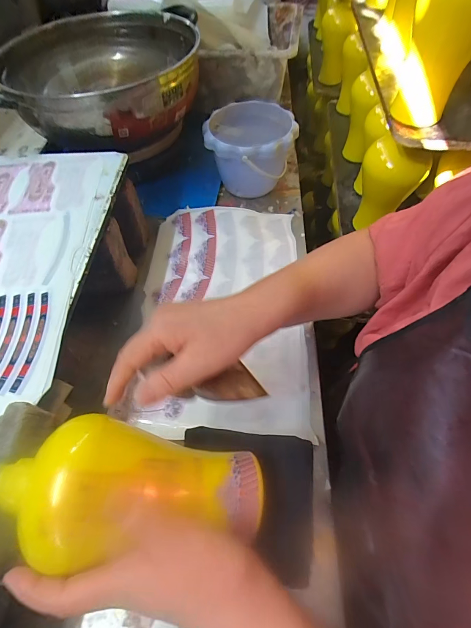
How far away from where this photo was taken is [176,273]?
1.741 ft

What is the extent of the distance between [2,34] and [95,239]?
3.881 ft

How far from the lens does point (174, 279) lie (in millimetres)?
524

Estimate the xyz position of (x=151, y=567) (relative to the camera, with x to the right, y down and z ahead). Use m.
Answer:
(-0.050, 0.153, 0.196)

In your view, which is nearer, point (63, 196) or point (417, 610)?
point (417, 610)

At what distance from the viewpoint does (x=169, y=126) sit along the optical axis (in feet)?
1.812

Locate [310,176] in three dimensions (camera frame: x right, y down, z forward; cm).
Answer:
(26.2, -47.8, 113.8)

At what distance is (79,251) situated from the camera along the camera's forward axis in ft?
1.255

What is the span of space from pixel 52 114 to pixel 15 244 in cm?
21.7

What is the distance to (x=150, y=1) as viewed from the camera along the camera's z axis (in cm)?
82.9

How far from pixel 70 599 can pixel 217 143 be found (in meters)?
0.562

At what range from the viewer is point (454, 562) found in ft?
0.621

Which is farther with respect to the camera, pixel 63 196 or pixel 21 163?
pixel 21 163

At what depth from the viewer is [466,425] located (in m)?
0.196

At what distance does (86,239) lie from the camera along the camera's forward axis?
390 mm

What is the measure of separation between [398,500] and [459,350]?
11.5cm

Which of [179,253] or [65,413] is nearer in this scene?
[65,413]

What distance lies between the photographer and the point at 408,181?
530 mm

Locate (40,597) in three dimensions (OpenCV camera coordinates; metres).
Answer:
(-0.119, 0.173, 0.199)

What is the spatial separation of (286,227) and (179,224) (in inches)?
7.65

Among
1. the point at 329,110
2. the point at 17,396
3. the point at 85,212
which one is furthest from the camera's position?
the point at 329,110

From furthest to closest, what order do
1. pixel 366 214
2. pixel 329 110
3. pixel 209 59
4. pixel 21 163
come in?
pixel 329 110 → pixel 209 59 → pixel 366 214 → pixel 21 163

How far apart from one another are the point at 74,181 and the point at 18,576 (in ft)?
1.413
